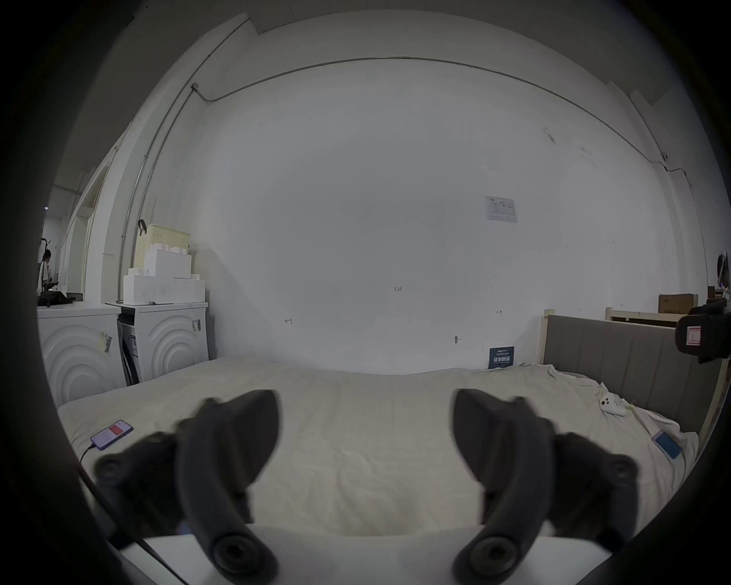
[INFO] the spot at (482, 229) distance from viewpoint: 112.3 cm.
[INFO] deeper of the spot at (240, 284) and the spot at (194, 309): The spot at (240, 284).
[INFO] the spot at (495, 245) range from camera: 111.5 cm.
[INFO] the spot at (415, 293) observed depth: 115.4 cm.
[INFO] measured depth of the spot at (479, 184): 112.3 cm.
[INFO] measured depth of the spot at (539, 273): 107.8 cm.
